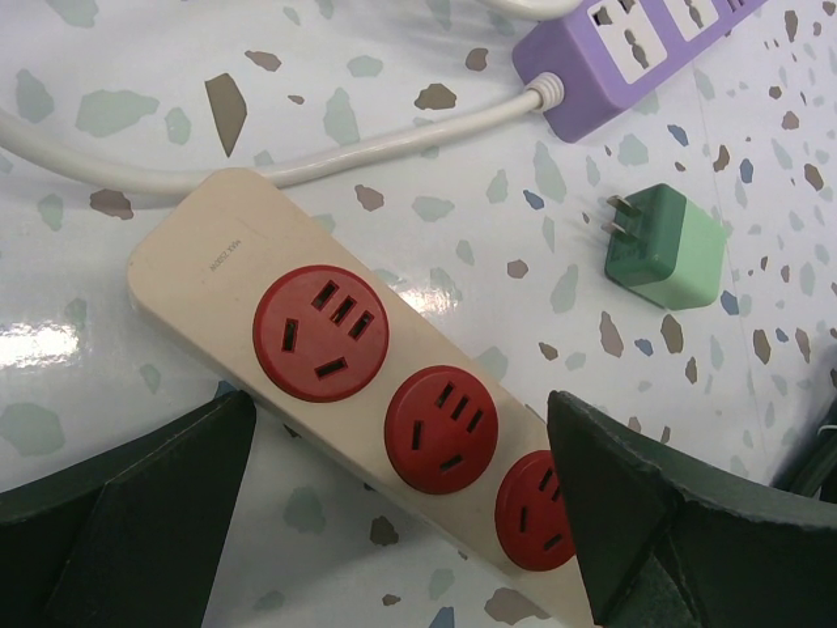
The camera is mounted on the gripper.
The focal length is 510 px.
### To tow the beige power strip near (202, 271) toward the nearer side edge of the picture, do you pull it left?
yes

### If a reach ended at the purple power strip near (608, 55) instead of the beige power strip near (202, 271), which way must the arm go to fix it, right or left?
left

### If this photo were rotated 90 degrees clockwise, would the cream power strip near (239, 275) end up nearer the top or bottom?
top

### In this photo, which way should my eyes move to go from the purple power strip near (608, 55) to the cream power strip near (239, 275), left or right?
left

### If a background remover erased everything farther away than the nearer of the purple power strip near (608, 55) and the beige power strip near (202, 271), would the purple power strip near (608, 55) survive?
no

